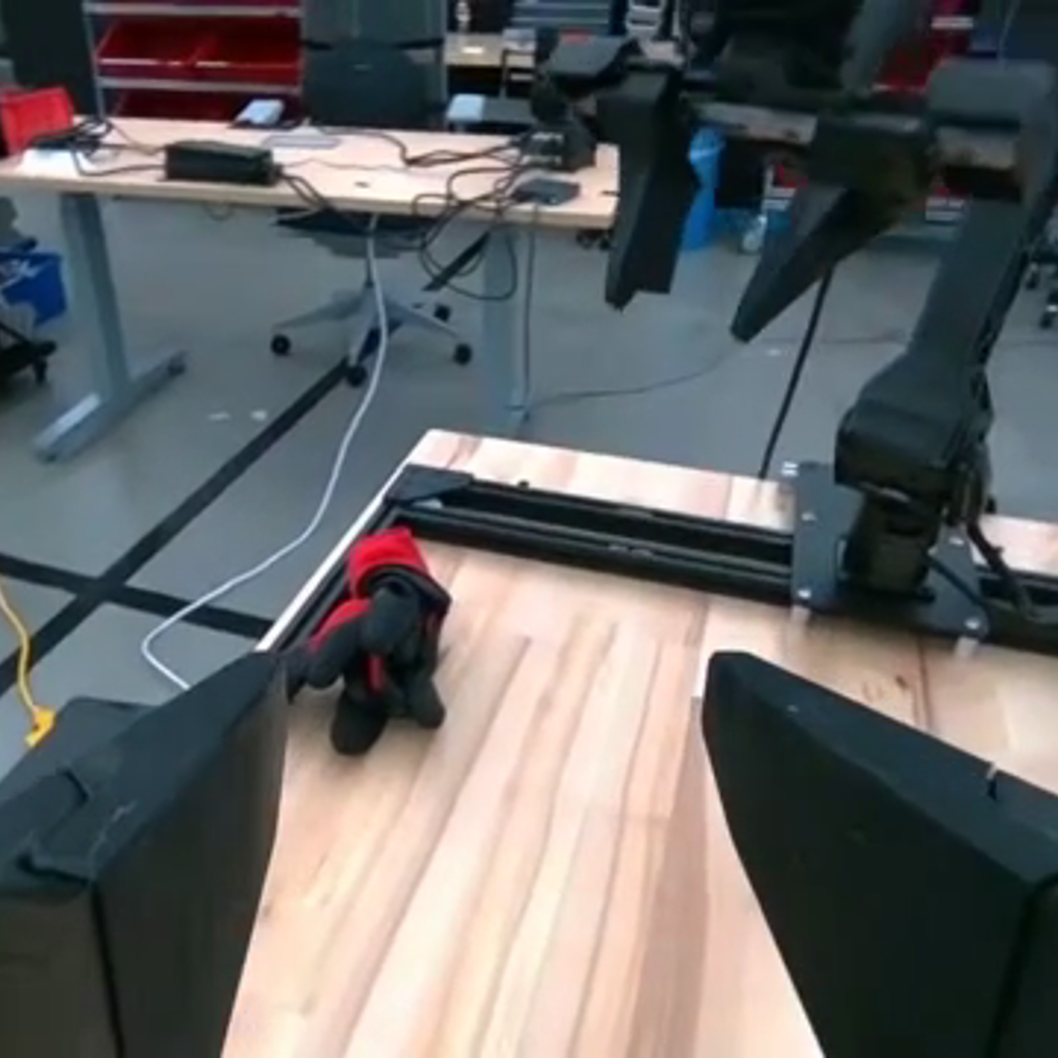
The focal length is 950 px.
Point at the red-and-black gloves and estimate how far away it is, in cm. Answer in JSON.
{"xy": [374, 633], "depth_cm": 57.5}
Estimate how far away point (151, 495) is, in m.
2.53
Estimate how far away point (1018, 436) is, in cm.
273.1
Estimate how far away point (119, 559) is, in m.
2.27
